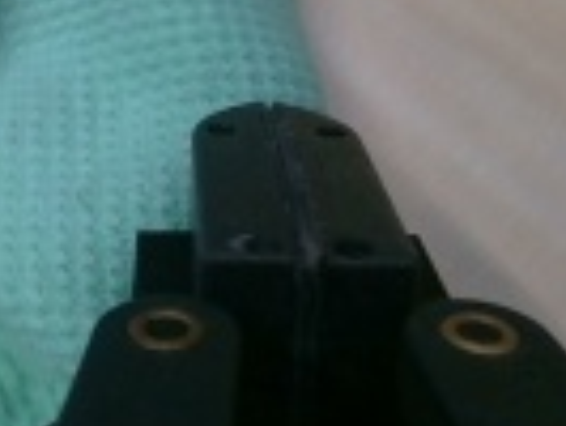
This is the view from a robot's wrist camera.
Say the depth of the spot at pixel (168,257). (in centimeters) 8.4 centimeters
Say the depth of the spot at pixel (457,66). (in centimeters) 13.8 centimeters
Say the depth of the spot at pixel (444,261). (in centimeters) 12.9 centimeters
Say the depth of the spot at pixel (406,27). (in centimeters) 14.0 centimeters
Say the depth of the spot at pixel (372,117). (in centimeters) 13.5 centimeters
Say the depth of the spot at pixel (474,321). (in centimeters) 7.4 centimeters
Estimate the true distance between the spot at pixel (444,261) and the spot at pixel (168,257). (in centimeters) 5.5 centimeters
Estimate the true distance between the spot at pixel (474,321) and the spot at pixel (372,117). (in centimeters) 6.6 centimeters
